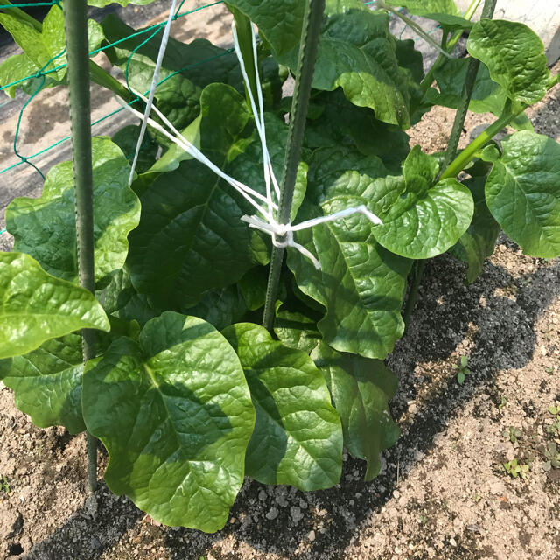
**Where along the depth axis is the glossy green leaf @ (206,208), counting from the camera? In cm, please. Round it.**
78 centimetres

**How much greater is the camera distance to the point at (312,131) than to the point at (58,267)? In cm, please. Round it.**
13 centimetres

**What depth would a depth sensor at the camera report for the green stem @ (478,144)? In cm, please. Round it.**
80 centimetres

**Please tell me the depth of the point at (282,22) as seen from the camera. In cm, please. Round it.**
61 centimetres

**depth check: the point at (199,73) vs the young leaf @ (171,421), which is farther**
the point at (199,73)

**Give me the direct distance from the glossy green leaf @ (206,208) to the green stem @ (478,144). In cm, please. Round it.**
25 centimetres

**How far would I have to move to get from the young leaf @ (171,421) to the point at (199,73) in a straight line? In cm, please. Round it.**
34 centimetres

